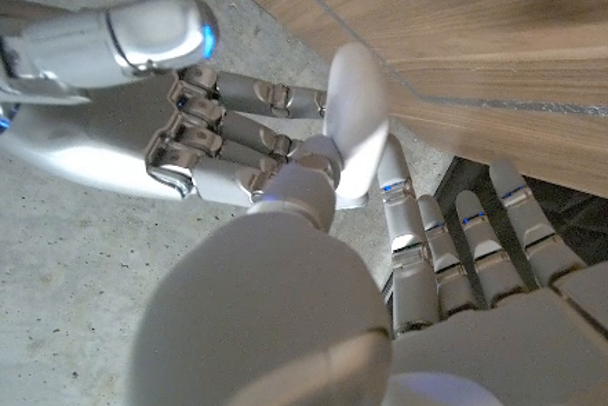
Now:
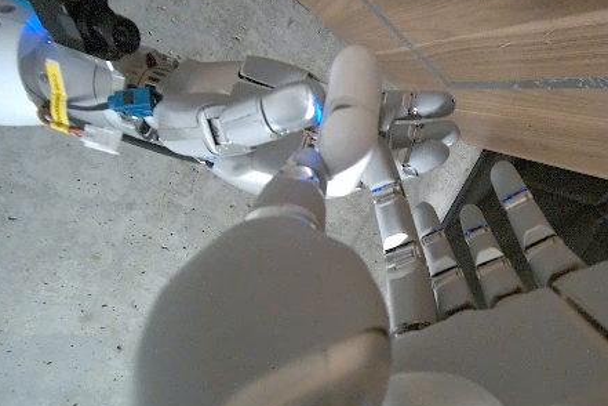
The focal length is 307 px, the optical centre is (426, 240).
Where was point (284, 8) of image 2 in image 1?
[250, 17]
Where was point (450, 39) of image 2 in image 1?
[421, 59]
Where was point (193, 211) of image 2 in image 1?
[156, 227]
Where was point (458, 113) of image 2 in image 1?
[430, 123]
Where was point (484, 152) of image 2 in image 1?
[455, 159]
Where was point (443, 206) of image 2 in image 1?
hidden
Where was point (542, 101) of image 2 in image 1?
[509, 119]
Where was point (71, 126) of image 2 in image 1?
moved
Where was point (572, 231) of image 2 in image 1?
hidden
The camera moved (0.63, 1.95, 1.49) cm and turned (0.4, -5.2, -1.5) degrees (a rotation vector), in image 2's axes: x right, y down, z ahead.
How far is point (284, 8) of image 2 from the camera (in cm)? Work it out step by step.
In image 1: (250, 17)
Lens distortion: small, but non-square pixels can throw off triangulation
Depth by eye ≈ 56.8 cm
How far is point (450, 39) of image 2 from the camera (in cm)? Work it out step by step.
In image 1: (421, 59)
Lens distortion: small, but non-square pixels can throw off triangulation
Depth by eye ≈ 40.3 cm
